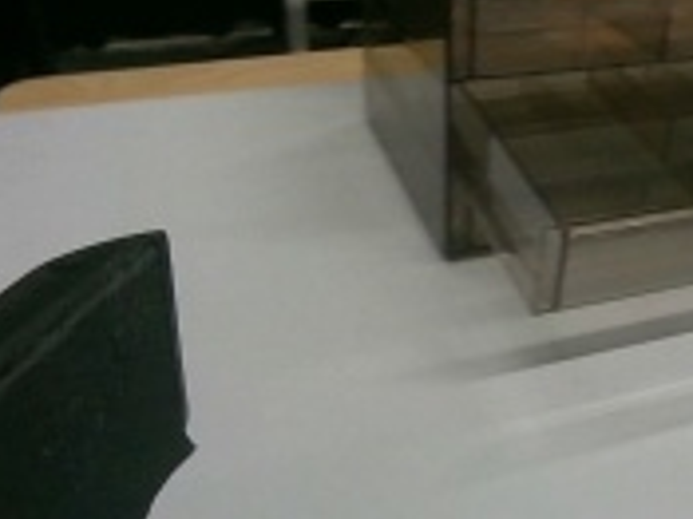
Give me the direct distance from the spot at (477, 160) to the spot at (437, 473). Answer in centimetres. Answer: 10.3 cm
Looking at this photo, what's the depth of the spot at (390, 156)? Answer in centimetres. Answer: 38.0 cm
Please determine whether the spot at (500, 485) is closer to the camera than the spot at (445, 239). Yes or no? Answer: yes
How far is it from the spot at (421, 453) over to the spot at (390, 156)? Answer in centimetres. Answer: 16.7 cm
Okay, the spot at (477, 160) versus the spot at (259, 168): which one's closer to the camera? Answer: the spot at (477, 160)
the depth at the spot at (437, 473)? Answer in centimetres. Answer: 24.1 cm
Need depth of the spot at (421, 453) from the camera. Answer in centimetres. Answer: 24.7 cm
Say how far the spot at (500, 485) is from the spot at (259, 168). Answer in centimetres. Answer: 20.2 cm
